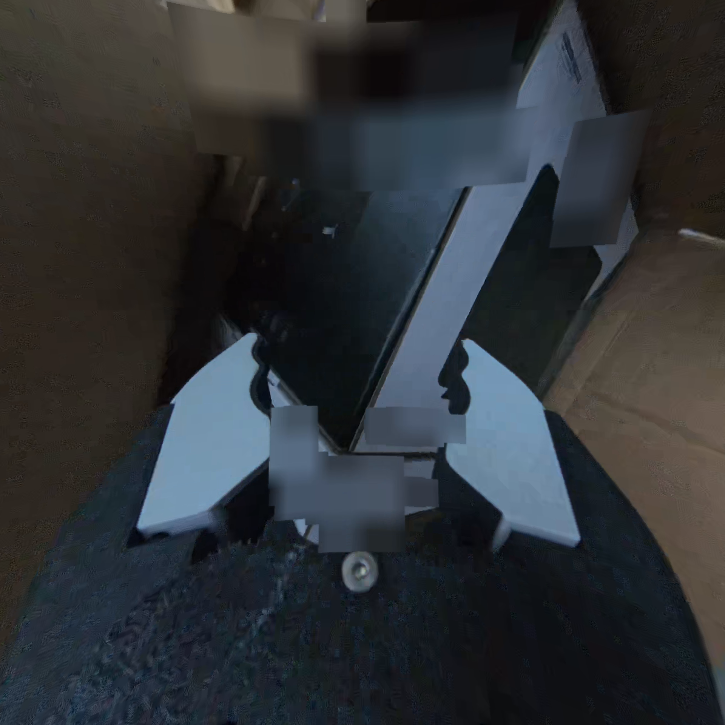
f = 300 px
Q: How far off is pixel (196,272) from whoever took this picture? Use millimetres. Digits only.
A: 329
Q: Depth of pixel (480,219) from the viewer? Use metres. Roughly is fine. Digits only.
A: 0.16
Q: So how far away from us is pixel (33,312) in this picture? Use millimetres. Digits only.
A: 184
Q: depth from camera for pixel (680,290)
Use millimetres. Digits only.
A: 263
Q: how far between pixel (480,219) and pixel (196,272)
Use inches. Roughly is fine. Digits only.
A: 12
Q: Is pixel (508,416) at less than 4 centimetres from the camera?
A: no
